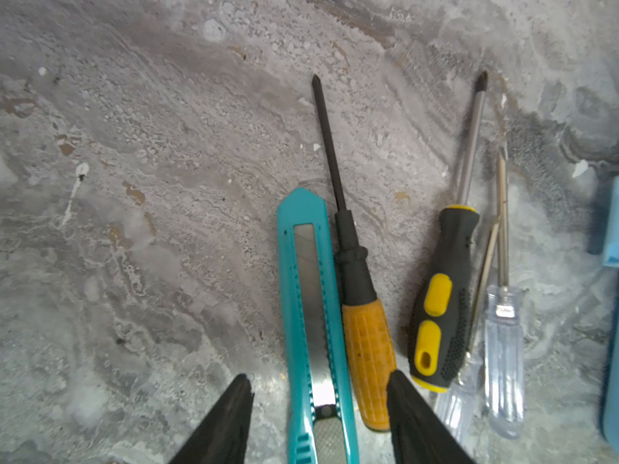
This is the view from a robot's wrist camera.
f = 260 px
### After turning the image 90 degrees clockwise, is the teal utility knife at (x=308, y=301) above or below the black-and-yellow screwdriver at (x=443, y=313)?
Above

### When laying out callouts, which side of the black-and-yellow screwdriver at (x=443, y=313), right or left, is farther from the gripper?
Right

